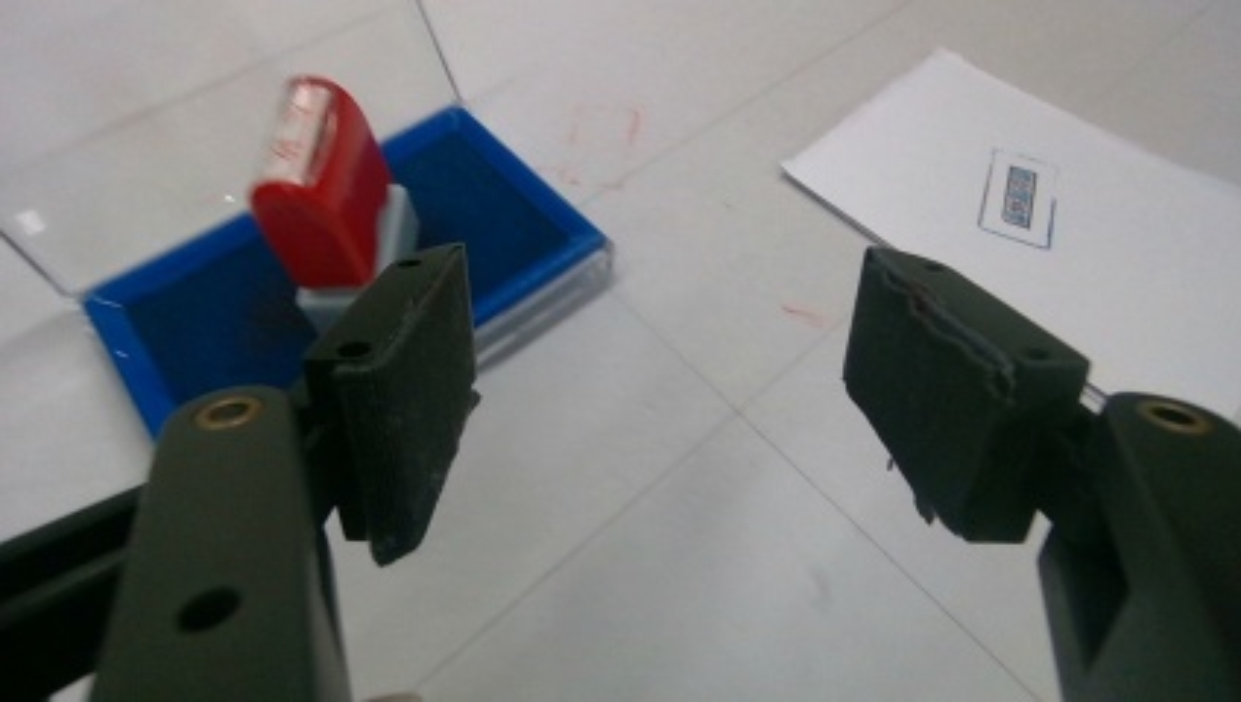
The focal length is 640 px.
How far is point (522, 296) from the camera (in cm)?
18.8
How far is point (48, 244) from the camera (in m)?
0.214
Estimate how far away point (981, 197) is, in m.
0.225
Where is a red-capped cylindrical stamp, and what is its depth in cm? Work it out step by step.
Pixel: (320, 188)
Opposite edges: (303, 284), (339, 89)
Span in the image = sqrt((339 - 303)^2 + (284 - 89)^2) = 198 px
Physical span ≈ 5.0 cm
Distance = focal length * physical span / span in the image = 640 * 5.0 / 198 = 16.2 cm
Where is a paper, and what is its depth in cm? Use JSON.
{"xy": [970, 176], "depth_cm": 23.0}
